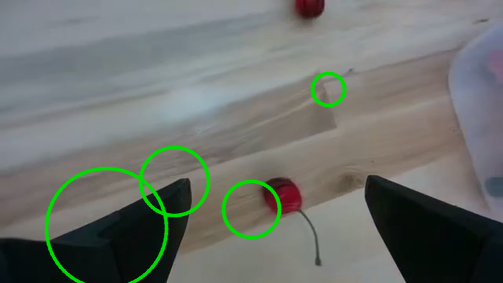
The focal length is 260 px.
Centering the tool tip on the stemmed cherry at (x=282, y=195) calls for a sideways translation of five millimetres right.
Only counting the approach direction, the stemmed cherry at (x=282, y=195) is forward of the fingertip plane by twenty-nine millimetres.
